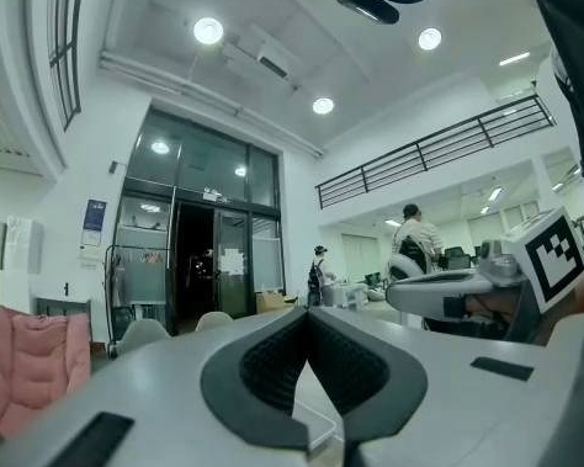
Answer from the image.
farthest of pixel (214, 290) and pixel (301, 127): pixel (301, 127)
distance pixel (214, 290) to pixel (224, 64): 5.2 metres
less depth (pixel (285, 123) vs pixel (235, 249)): pixel (235, 249)
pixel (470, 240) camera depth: 5.8 metres
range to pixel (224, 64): 3.3 metres
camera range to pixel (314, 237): 5.4 metres
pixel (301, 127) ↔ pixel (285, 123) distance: 0.7 metres
